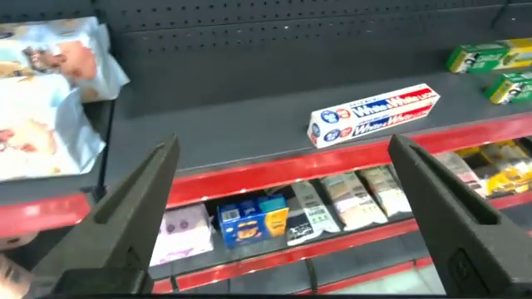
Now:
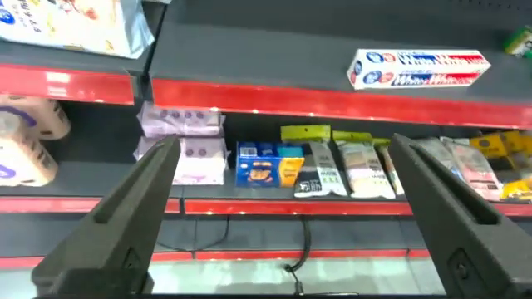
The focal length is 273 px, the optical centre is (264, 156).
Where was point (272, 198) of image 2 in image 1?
[266, 252]
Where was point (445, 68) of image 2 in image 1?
[399, 109]
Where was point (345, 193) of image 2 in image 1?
[337, 229]
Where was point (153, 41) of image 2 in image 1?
[104, 147]
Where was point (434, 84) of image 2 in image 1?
[393, 124]
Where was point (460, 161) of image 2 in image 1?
hidden
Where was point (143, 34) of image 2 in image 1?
[91, 145]
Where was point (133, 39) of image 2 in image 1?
[81, 156]
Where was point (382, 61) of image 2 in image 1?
[338, 118]
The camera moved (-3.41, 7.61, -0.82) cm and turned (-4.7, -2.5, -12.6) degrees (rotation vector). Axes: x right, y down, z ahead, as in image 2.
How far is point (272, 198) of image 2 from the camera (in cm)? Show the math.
Match in image 1: (266, 252)
Lens distortion: small
Corrected for the turn = (266, 252) rotated by (4.7, 2.5, 12.6) degrees = (260, 227)
Disparity in y = 227 - 198 = 29 px
Pixels from centre = 227 - 156 = 71 px
Depth = (focal length * move down - pixels from centre * move ahead) / disparity = (273 * 7.61 - 71 * (-0.82)) / 29 = (2077.53 - (-58.22)) / 29 = 2135.75 / 29 = 73.6 cm
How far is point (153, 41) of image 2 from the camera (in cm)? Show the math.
Match in image 1: (104, 147)
Lens distortion: small
Corrected for the turn = (104, 147) rotated by (4.7, 2.5, 12.6) degrees = (126, 92)
Disparity in y = 92 - 41 = 51 px
Pixels from centre = 92 - 156 = -64 px
Depth = (focal length * move down - pixels from centre * move ahead) / disparity = (273 * 7.61 - (-64) * (-0.82)) / 51 = (2077.53 - 52.48) / 51 = 2025.05 / 51 = 39.7 cm
